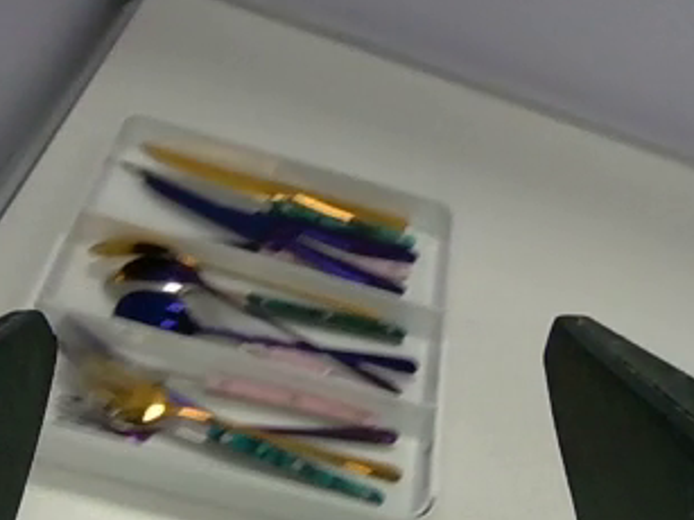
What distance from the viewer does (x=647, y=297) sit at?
724 mm

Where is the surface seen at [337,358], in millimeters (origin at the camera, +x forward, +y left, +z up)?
(602, 6, -66)

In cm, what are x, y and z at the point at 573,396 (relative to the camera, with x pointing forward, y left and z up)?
(13.6, -3.4, -2.1)

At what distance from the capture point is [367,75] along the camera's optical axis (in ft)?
2.640

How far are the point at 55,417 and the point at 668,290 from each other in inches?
19.32

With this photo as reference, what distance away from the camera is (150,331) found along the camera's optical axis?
0.571m

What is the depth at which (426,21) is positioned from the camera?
2.713 feet

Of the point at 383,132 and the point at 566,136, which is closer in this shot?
the point at 383,132

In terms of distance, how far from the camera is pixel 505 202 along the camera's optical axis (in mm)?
750

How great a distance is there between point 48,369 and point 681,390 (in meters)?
0.103

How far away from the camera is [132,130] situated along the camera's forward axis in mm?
672

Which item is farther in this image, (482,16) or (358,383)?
(482,16)

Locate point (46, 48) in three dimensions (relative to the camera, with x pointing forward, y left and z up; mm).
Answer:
(683, 236, 166)

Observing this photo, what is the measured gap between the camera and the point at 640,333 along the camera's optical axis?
698 mm

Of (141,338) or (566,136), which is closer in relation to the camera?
(141,338)

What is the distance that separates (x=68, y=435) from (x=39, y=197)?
0.196 m

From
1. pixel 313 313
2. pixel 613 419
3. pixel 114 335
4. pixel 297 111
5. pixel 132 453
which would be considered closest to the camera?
pixel 613 419

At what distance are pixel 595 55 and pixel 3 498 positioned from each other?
2.544ft

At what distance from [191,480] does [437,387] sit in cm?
17.7

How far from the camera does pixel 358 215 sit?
68.6cm

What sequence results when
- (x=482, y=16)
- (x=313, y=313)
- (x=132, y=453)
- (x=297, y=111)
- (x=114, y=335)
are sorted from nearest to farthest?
1. (x=132, y=453)
2. (x=114, y=335)
3. (x=313, y=313)
4. (x=297, y=111)
5. (x=482, y=16)

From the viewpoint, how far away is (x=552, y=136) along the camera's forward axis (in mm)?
817

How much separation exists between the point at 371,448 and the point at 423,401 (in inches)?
2.17
